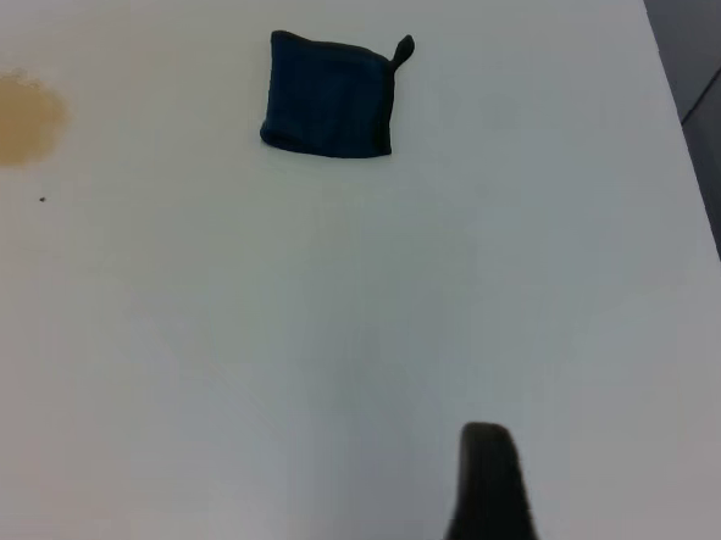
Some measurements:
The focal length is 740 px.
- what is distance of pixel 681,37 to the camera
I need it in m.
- It's 0.998 m away.
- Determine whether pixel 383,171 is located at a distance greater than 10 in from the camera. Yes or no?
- Yes
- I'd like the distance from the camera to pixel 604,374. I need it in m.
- I'd say 0.529 m.
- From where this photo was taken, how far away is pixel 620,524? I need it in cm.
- 48.0 cm from the camera.
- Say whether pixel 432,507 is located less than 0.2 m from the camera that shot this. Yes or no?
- No
